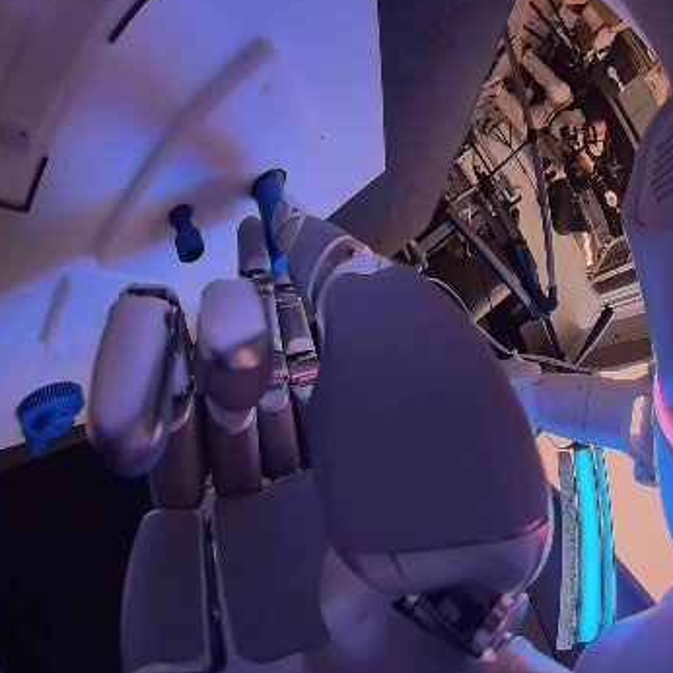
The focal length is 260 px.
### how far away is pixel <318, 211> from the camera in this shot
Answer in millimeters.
213

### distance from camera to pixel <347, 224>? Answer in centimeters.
28.9

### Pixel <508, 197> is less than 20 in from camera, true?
No

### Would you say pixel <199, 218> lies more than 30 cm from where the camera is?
No

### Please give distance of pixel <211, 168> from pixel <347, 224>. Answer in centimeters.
20.2

